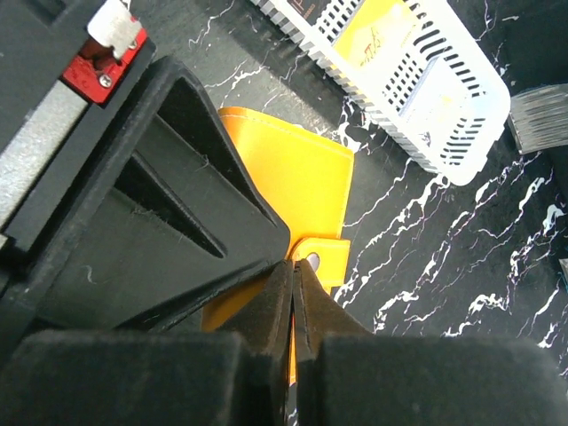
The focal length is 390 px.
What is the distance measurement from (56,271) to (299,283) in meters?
0.067

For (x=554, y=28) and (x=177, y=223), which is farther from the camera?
(x=554, y=28)

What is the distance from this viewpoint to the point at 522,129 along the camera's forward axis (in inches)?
15.46

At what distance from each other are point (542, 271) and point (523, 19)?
0.961 ft

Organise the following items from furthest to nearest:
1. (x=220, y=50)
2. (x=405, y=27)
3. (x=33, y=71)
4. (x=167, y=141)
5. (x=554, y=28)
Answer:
(x=554, y=28) > (x=405, y=27) > (x=220, y=50) > (x=167, y=141) > (x=33, y=71)

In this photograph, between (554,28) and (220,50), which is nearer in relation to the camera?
(220,50)

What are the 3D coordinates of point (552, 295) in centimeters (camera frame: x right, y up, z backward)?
(34.5, -10.6, -47.8)

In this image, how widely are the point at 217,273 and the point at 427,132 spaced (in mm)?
290

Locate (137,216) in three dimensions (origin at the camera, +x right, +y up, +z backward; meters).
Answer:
(-0.034, -0.001, -0.090)

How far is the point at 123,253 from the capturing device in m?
0.088

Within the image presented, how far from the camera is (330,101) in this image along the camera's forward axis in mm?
321

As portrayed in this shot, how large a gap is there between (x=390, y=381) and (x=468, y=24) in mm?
430

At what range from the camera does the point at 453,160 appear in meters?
0.358

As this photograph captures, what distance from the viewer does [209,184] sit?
0.109m

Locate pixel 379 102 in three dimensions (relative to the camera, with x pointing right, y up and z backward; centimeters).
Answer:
(7.3, 8.4, -29.0)

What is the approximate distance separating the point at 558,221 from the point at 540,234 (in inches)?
1.49

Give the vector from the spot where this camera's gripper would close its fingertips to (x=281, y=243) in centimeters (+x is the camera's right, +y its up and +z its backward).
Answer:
(-0.4, 1.0, 1.1)

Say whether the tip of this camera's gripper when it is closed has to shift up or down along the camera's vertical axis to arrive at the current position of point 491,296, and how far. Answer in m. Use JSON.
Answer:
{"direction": "down", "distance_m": 0.076}

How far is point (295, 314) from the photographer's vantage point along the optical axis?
9.2 cm

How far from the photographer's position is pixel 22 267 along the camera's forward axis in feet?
0.206

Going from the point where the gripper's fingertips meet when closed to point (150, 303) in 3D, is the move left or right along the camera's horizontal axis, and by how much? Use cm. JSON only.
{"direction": "left", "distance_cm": 3.6}

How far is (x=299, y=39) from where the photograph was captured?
0.948ft

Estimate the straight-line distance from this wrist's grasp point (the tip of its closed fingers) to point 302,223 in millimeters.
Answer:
18

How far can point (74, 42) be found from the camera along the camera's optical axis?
0.062 m

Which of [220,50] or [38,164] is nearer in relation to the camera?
[38,164]

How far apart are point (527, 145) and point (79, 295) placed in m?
0.450

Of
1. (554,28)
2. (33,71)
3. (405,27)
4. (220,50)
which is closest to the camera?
(33,71)
